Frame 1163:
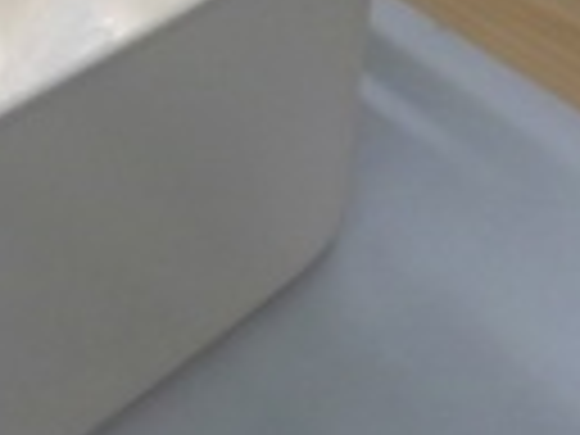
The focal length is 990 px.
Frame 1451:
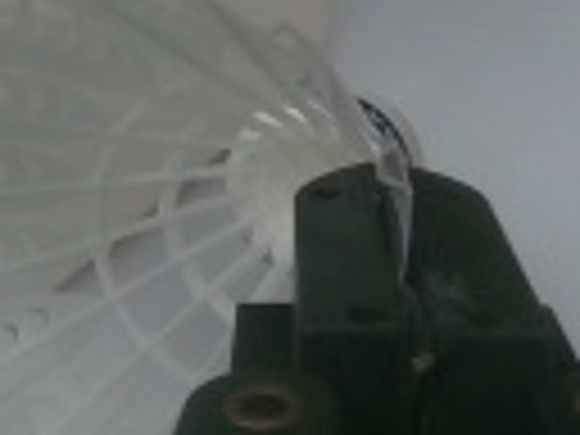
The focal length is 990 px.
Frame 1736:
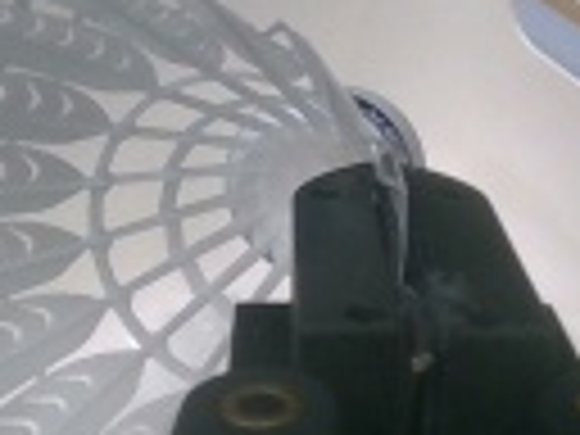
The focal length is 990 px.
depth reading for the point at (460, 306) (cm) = 8.4
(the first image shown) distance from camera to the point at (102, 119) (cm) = 19.3
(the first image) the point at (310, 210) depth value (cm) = 29.2
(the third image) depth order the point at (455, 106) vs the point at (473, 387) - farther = point at (455, 106)
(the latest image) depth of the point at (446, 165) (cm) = 32.8
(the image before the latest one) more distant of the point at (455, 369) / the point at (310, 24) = point at (310, 24)
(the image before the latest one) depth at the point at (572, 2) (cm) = 33.0
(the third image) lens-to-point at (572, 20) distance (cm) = 43.3
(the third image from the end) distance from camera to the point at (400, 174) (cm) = 36.1
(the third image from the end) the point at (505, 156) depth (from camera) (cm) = 36.8
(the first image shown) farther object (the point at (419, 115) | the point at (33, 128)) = point at (419, 115)
